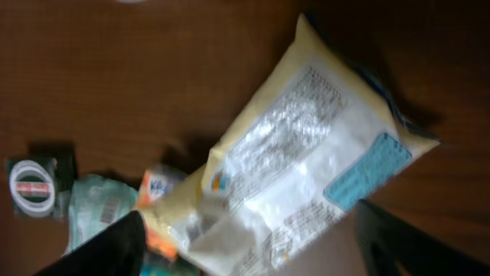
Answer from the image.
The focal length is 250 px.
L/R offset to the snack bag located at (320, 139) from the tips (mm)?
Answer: right by 50mm
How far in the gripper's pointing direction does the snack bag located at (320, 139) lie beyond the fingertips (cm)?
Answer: ~7.5cm
